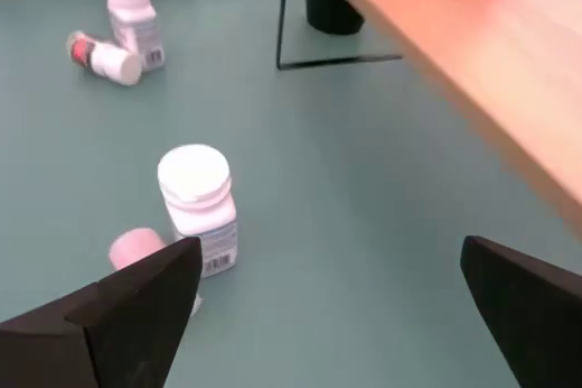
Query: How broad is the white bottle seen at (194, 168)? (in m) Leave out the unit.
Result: 0.036
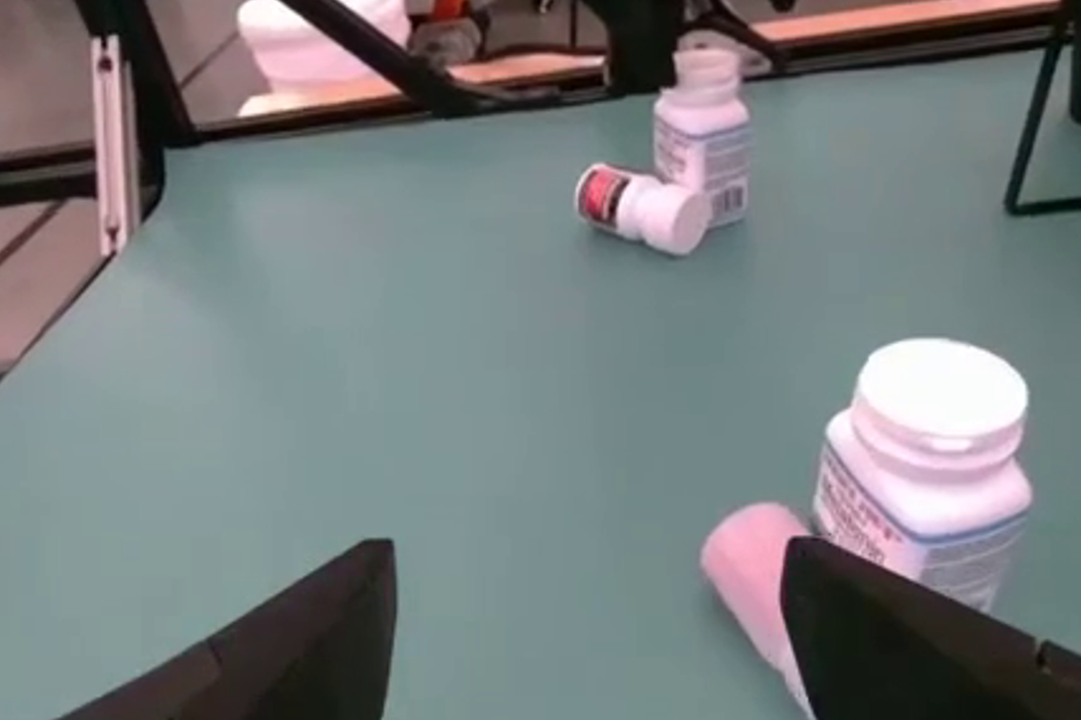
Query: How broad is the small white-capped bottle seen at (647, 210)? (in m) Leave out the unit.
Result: 0.033
